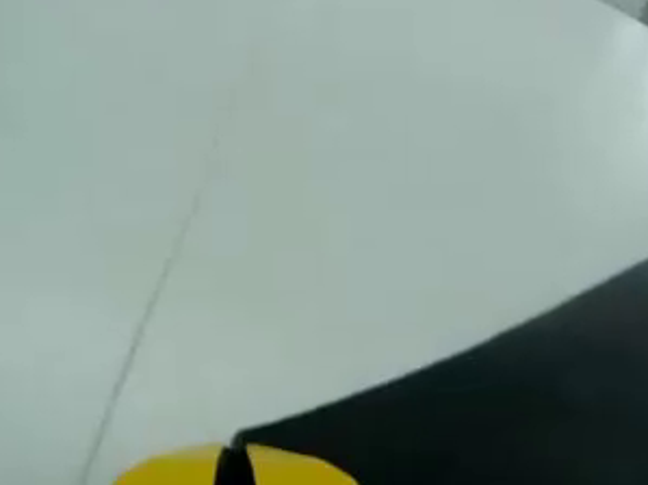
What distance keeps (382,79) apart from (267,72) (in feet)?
0.25

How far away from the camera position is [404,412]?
0.455ft

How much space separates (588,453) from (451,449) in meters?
0.06

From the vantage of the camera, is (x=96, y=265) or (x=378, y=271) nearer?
(x=96, y=265)

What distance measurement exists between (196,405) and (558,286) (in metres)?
0.17

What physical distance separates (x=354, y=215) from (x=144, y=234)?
90 millimetres

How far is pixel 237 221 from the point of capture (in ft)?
0.61

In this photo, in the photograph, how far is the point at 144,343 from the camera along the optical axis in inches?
5.68

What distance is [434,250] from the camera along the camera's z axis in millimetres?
199

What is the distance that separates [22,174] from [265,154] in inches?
4.66

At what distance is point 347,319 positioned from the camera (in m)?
0.17

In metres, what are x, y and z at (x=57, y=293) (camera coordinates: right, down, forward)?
(-0.097, 0.019, 0.148)

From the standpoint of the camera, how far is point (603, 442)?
0.456 ft

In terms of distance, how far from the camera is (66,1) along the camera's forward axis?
1.045 feet

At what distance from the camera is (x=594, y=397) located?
0.495 ft

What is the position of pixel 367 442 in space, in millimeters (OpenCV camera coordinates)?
(15, 60, 130)

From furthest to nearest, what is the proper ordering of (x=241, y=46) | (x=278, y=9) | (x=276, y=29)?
(x=278, y=9), (x=276, y=29), (x=241, y=46)

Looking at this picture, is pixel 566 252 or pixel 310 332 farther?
pixel 566 252

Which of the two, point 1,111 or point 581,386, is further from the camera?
point 1,111

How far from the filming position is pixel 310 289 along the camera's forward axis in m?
0.17

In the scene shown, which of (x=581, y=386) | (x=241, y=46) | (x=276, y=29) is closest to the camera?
(x=581, y=386)

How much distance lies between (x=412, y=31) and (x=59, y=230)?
0.32m

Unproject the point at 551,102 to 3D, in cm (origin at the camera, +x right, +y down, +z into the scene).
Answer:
(19.1, -11.2, 33.3)
